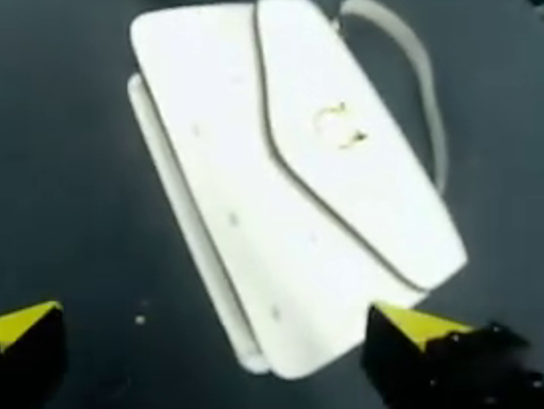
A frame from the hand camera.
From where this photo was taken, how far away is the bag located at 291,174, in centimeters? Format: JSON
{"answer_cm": 20.2}
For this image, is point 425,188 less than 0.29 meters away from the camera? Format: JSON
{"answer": true}
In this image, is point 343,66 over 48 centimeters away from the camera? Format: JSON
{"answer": false}
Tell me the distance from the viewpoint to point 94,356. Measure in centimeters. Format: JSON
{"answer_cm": 20.2}
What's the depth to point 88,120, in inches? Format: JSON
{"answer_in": 9.5}
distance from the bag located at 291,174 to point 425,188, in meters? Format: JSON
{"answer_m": 0.078}
